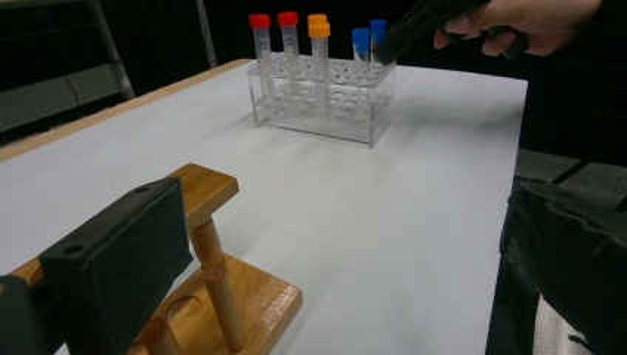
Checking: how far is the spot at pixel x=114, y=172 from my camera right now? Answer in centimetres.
I'd say 33.7cm.
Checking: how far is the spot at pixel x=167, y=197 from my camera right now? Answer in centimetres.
I'd say 7.6cm.
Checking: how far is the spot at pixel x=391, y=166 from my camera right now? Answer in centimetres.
I'd say 32.1cm.
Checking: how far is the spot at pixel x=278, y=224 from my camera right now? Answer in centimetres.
I'd say 26.0cm.
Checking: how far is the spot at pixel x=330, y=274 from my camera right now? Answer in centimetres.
I'd say 21.6cm.
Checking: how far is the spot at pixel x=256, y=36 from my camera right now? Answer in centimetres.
I'd say 34.9cm.
